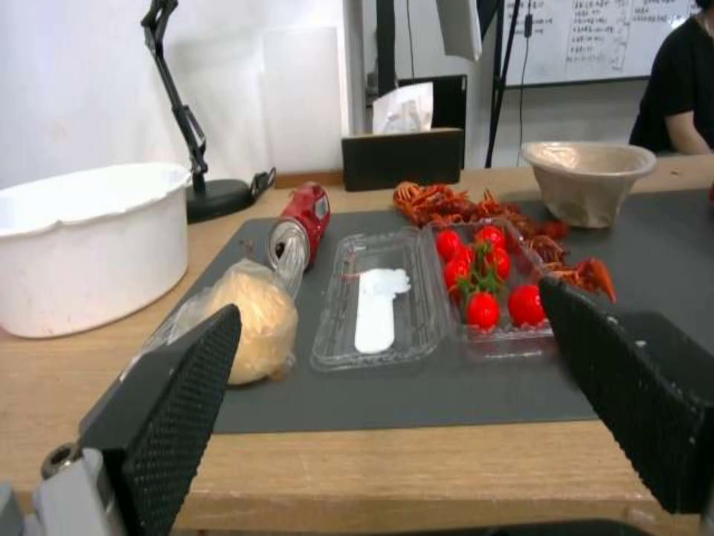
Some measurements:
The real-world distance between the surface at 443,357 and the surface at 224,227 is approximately 17.3 inches.
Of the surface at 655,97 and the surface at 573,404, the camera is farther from the surface at 655,97.
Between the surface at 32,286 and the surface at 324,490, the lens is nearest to the surface at 324,490.
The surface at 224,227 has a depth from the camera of 23.7 inches.
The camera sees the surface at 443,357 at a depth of 11.1 inches.
